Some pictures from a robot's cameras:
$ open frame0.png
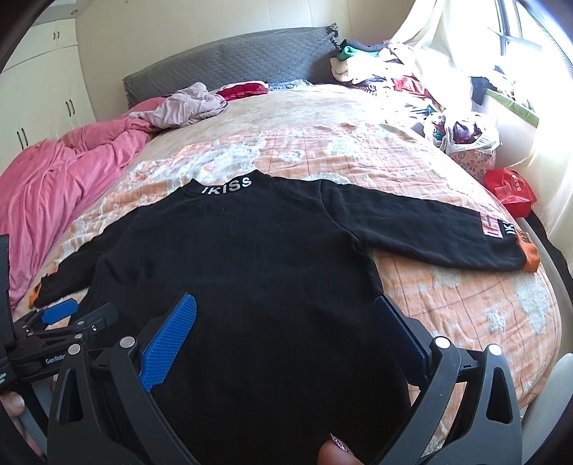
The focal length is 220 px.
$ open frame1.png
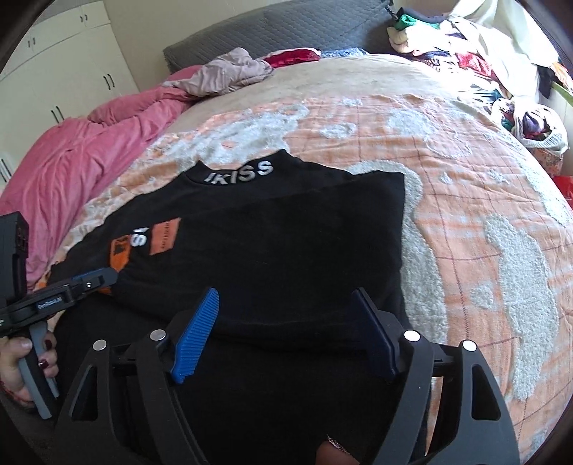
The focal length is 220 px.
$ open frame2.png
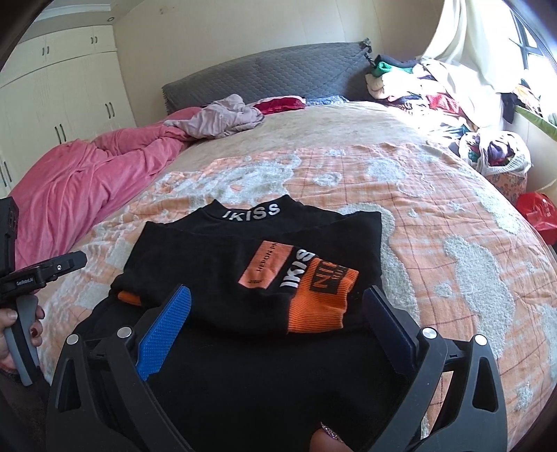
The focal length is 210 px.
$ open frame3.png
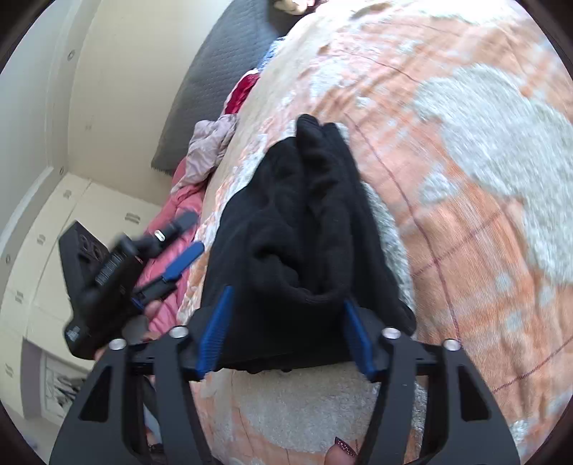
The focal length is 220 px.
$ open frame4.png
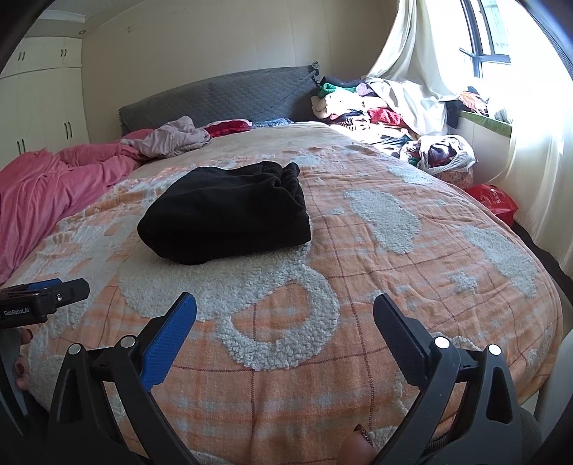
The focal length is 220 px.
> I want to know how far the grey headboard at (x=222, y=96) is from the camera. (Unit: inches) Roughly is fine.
About 69 in from the camera.
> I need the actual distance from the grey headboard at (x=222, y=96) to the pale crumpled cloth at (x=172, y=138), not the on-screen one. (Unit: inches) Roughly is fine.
That's roughly 41 in.
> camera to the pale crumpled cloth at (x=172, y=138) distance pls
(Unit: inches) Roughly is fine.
Roughly 42 in.
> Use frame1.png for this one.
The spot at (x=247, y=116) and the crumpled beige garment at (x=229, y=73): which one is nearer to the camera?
It looks like the spot at (x=247, y=116) is nearer.
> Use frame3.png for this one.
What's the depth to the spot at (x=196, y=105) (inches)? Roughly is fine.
It's 66 in away.
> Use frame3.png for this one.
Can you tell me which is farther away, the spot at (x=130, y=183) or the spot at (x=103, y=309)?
That would be the spot at (x=130, y=183).
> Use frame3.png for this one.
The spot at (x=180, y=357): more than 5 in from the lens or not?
nope
